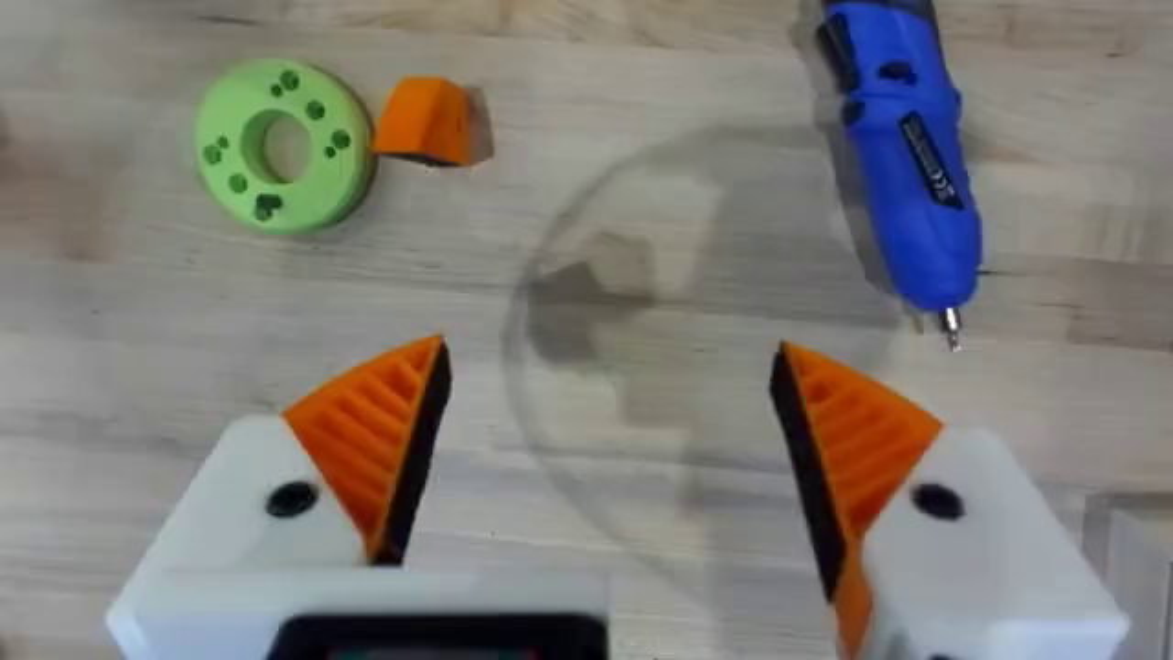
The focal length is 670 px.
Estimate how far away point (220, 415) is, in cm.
39.6
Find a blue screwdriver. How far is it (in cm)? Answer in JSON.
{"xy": [877, 35], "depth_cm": 30.9}
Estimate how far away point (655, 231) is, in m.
0.365
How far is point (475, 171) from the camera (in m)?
0.365
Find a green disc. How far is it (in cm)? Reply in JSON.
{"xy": [270, 90], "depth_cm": 34.4}
